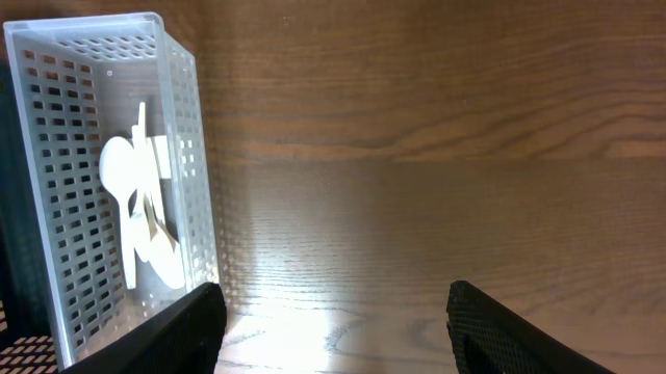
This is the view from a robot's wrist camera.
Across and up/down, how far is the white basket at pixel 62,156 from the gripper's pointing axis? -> left 0.242 m / down 0.030 m
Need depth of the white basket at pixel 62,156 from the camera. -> 0.302 m
